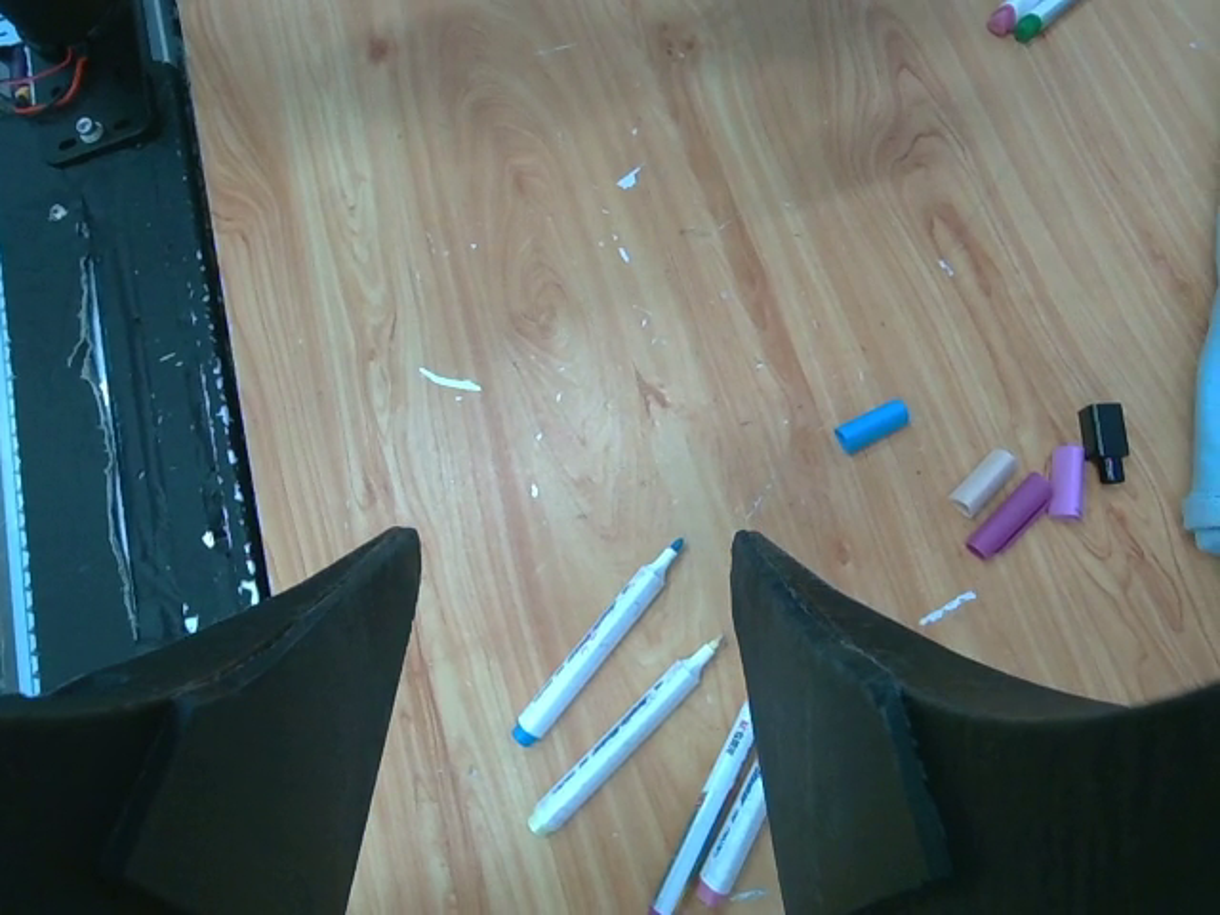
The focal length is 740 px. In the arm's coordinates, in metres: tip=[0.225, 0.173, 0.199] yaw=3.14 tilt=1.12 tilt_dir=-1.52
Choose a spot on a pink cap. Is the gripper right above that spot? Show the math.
Pink cap: pixel (1070, 456)
Where the gripper would land: (635, 597)
Error right in the picture ≈ 0.184 m
Error up in the picture ≈ 0.056 m
Picture right, in the arm's axes = (cos(yaw), sin(yaw)) = (cos(3.14), sin(3.14)) = (-1.000, 0.002)
Picture up, in the arm's axes = (-sin(yaw), cos(yaw)) = (-0.002, -1.000)
Move = error right * picture right + error up * picture up = 0.184 * (-1.000, 0.002) + 0.056 * (-0.002, -1.000) = (-0.184, -0.056) m
Goal = tip + move = (0.225, 0.173) + (-0.184, -0.056) = (0.041, 0.117) m
Distance to move = sqrt((-0.184)^2 + (-0.056)^2) = 0.192 m
Lined up (within 0.02 m)? 0.192 >= 0.02, so no
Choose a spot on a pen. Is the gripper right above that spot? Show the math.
Pen: pixel (599, 763)
Where the gripper would land: (635, 597)
Error right in the picture ≈ -0.016 m
Error up in the picture ≈ -0.068 m
Picture right, in the arm's axes = (cos(yaw), sin(yaw)) = (cos(3.14), sin(3.14)) = (-1.000, 0.002)
Picture up, in the arm's axes = (-sin(yaw), cos(yaw)) = (-0.002, -1.000)
Move = error right * picture right + error up * picture up = -0.016 * (-1.000, 0.002) + (-0.068) * (-0.002, -1.000) = (0.016, 0.068) m
Goal = tip + move = (0.225, 0.173) + (0.016, 0.068) = (0.241, 0.241) m
Distance to move = sqrt(0.016^2 + 0.068^2) = 0.070 m
Lined up (within 0.02 m)? 0.070 >= 0.02, so no
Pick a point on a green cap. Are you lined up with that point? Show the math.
Green cap: pixel (1026, 29)
Where the gripper would land: (635, 597)
Error right in the picture ≈ 0.195 m
Error up in the picture ≈ 0.271 m
Picture right, in the arm's axes = (cos(yaw), sin(yaw)) = (cos(3.14), sin(3.14)) = (-1.000, 0.002)
Picture up, in the arm's axes = (-sin(yaw), cos(yaw)) = (-0.002, -1.000)
Move = error right * picture right + error up * picture up = 0.195 * (-1.000, 0.002) + 0.271 * (-0.002, -1.000) = (-0.196, -0.271) m
Goal = tip + move = (0.225, 0.173) + (-0.196, -0.271) = (0.029, -0.098) m
Distance to move = sqrt((-0.196)^2 + (-0.271)^2) = 0.334 m
Lined up (within 0.02 m)? 0.334 >= 0.02, so no
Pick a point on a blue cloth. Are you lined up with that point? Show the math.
Blue cloth: pixel (1201, 509)
Where the gripper would land: (635, 597)
Error right in the picture ≈ 0.224 m
Error up in the picture ≈ 0.031 m
Picture right, in the arm's axes = (cos(yaw), sin(yaw)) = (cos(3.14), sin(3.14)) = (-1.000, 0.002)
Picture up, in the arm's axes = (-sin(yaw), cos(yaw)) = (-0.002, -1.000)
Move = error right * picture right + error up * picture up = 0.224 * (-1.000, 0.002) + 0.031 * (-0.002, -1.000) = (-0.224, -0.031) m
Goal = tip + move = (0.225, 0.173) + (-0.224, -0.031) = (0.001, 0.142) m
Distance to move = sqrt((-0.224)^2 + (-0.031)^2) = 0.226 m
Lined up (within 0.02 m)? 0.226 >= 0.02, so no
